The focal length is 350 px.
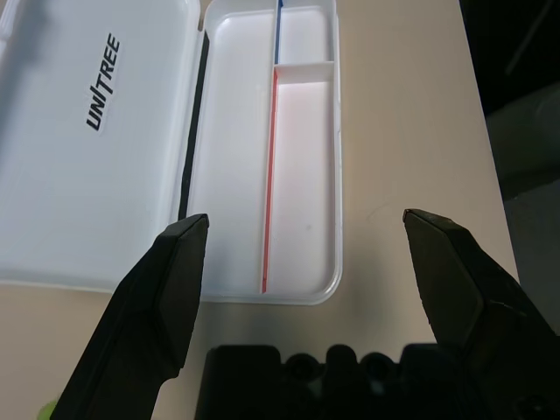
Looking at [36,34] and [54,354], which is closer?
[36,34]

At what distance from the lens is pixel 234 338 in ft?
0.553

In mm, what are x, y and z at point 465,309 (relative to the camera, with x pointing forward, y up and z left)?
(82, -23, -44)

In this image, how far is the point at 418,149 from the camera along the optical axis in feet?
0.631

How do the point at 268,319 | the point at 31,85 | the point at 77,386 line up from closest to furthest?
1. the point at 77,386
2. the point at 31,85
3. the point at 268,319

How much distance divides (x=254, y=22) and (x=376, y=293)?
18.9cm

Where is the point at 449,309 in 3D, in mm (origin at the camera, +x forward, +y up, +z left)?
(90, -26, -44)

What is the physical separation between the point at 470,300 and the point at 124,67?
7.21 inches

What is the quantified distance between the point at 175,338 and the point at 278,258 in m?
0.093

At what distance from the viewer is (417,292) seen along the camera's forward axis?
0.167m

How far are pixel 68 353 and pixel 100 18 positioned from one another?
6.64 inches

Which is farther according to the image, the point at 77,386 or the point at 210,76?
the point at 210,76

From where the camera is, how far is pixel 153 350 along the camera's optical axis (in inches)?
3.20

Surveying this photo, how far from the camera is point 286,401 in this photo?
5.7 cm

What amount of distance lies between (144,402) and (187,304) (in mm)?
27

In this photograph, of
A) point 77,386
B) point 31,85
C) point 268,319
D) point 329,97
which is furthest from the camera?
point 329,97

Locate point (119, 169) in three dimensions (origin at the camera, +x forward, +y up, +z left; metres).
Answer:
(0.165, 0.020, 0.077)

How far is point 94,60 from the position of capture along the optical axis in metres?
0.162

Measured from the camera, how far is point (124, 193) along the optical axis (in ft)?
0.543

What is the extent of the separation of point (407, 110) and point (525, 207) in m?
0.298

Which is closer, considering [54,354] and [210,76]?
[54,354]

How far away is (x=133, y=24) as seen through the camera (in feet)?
0.604

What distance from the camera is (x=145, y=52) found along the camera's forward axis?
7.42 inches
